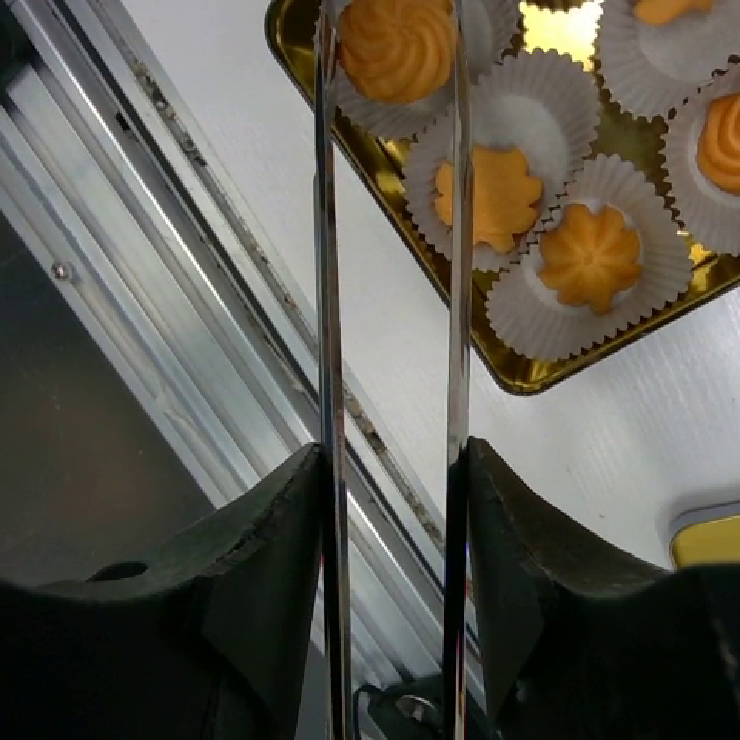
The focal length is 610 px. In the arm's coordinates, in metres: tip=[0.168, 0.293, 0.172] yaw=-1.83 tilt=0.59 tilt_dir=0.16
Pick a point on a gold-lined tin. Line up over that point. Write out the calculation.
Gold-lined tin: at (532, 372)
Going straight down, the gripper lands at: (476, 334)
Offset right in the picture ≈ 0.023 m
Offset up in the picture ≈ -0.014 m
Picture right, in the arm's axes = (cos(yaw), sin(yaw)) = (cos(-1.83), sin(-1.83)) = (-0.256, -0.967)
Picture up, in the arm's axes = (-sin(yaw), cos(yaw)) = (0.967, -0.256)
Move = offset right × picture right + offset up × picture up = 0.023 × (-0.256, -0.967) + (-0.014) × (0.967, -0.256) = (-0.019, -0.019) m
New position = tip + move = (0.168, 0.293) + (-0.019, -0.019) = (0.149, 0.274) m
Distance to move = √((-0.019)² + (-0.019)²) = 0.027 m
Lined up to begin with (within 0.02 m)? 0.027 ≥ 0.02, so no
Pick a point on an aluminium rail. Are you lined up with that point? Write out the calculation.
Aluminium rail: at (122, 309)
Going straight down, the gripper lands at: (476, 334)
Offset right in the picture ≈ -0.205 m
Offset up in the picture ≈ -0.008 m (as if seen from straight overhead; perspective puts the point's pixel above the landing spot)
Picture right, in the arm's axes = (cos(yaw), sin(yaw)) = (cos(-1.83), sin(-1.83)) = (-0.256, -0.967)
Picture up, in the arm's axes = (-sin(yaw), cos(yaw)) = (0.967, -0.256)
Move = offset right × picture right + offset up × picture up = -0.205 × (-0.256, -0.967) + (-0.008) × (0.967, -0.256) = (0.045, 0.200) m
New position = tip + move = (0.168, 0.293) + (0.045, 0.200) = (0.213, 0.493) m
Distance to move = √(0.045² + 0.200²) = 0.205 m
Lined up (within 0.02 m)? 0.205 ≥ 0.02, so no
